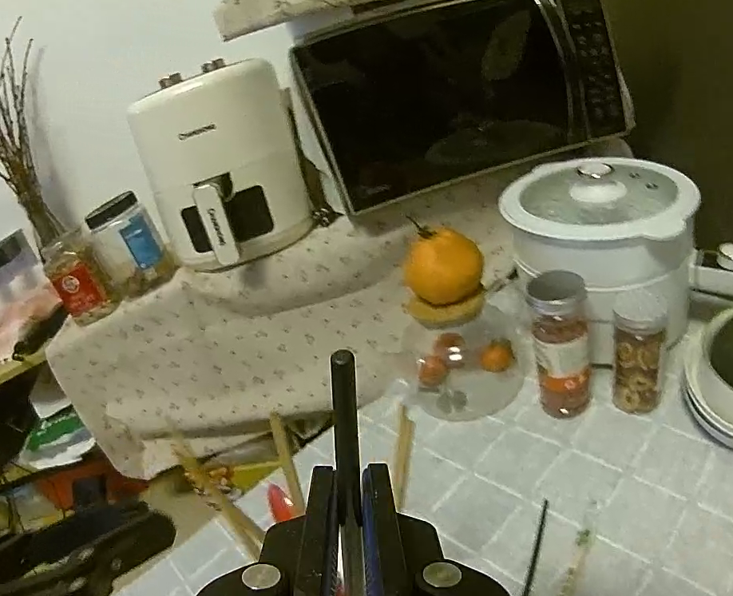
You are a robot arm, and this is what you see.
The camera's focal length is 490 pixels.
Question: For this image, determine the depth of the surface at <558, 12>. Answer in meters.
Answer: The depth is 0.552 meters.

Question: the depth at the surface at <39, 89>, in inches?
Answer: Depth: 29.9 inches.

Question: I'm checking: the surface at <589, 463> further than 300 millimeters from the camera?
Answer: Yes.

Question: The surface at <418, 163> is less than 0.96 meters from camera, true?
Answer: Yes.

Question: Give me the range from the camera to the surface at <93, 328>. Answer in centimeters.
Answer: Looks like 71.1 centimeters.

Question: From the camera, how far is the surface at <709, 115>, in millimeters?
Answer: Roughly 631 millimeters from the viewpoint.

